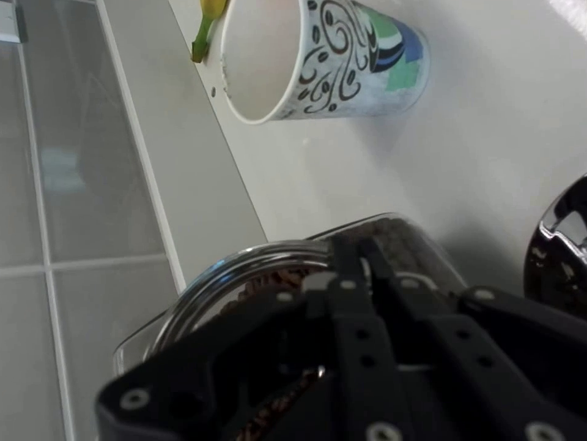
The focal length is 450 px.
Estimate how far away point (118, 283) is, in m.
0.38
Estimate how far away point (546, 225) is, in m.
0.22
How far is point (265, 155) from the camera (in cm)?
46.0
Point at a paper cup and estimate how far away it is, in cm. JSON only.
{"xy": [324, 59], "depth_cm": 23.0}
